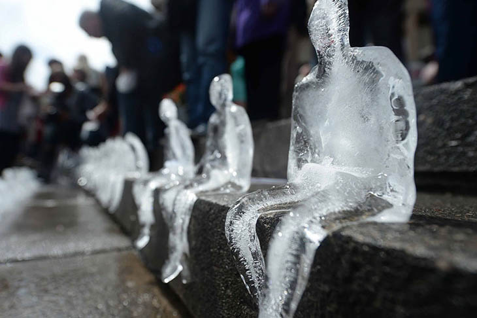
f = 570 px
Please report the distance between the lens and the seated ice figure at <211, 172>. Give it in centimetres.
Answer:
84.7 cm
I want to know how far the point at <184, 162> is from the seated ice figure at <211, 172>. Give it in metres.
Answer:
0.213 m
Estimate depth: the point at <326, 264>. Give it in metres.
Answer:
0.500 m
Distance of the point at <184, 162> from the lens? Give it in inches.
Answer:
41.4 in
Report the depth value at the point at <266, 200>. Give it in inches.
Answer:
23.9 in
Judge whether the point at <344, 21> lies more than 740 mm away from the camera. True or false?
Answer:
false
